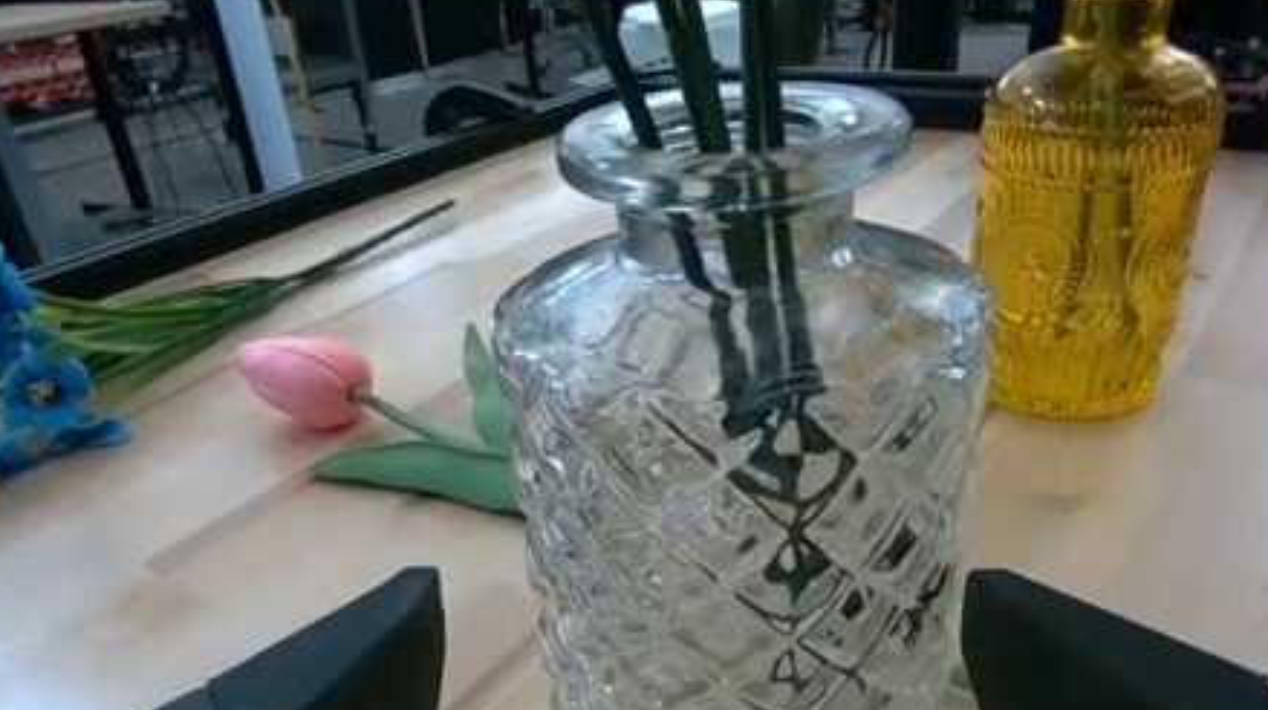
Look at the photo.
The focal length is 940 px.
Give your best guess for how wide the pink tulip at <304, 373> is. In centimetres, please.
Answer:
4.0 centimetres
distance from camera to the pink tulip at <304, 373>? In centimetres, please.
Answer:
31.5 centimetres
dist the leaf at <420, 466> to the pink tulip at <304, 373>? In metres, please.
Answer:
0.060 metres
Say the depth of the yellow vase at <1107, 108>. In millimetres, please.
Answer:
253 millimetres
